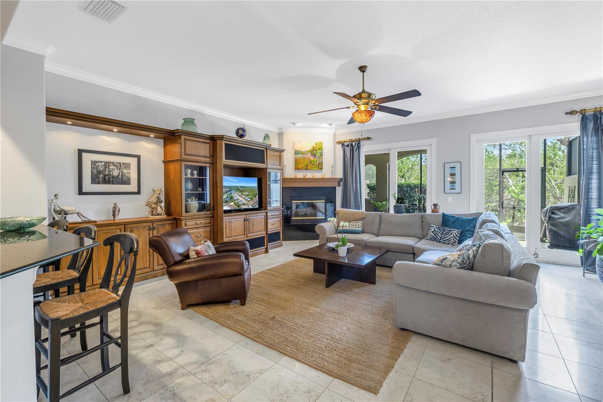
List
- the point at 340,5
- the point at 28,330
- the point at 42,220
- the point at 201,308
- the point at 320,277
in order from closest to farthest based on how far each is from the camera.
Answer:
the point at 28,330 < the point at 42,220 < the point at 340,5 < the point at 201,308 < the point at 320,277

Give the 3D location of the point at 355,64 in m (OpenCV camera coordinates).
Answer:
(0.66, -1.67, 3.31)

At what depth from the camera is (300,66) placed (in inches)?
133

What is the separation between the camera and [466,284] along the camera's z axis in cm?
211

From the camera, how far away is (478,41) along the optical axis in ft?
9.25

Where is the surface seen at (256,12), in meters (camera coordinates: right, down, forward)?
(-0.38, -1.62, 2.33)

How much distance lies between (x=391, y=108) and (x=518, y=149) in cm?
310

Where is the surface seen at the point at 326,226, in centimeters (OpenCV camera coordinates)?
(46, 47, 505)

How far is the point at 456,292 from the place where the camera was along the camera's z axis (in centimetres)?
215

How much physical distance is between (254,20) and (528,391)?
348 cm

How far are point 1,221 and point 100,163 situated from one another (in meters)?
2.28

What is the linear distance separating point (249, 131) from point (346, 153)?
2.41 meters

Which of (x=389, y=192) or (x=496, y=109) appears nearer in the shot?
(x=496, y=109)

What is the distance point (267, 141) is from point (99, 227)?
3.33m

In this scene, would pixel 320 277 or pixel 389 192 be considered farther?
pixel 389 192

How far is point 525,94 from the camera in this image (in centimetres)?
442

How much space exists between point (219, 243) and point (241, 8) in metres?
3.31

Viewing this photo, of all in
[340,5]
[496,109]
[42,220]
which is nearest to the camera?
[42,220]

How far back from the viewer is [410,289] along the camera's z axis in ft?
7.84

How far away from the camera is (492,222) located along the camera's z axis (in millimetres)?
3508

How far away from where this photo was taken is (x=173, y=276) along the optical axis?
113 inches

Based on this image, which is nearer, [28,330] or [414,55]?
[28,330]

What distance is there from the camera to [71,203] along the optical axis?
354 cm
